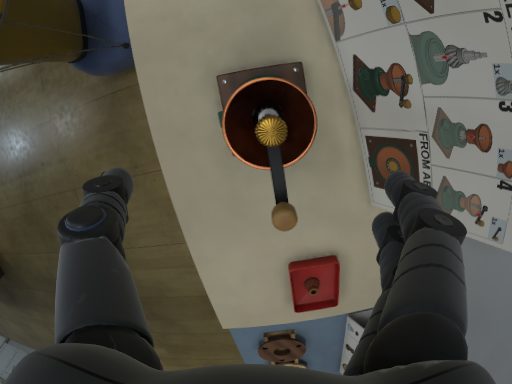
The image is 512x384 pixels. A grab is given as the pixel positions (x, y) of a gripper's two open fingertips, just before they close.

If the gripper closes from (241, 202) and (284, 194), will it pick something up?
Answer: No

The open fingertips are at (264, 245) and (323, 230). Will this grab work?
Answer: No

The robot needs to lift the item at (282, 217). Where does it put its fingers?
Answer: [[261, 210], [304, 203]]

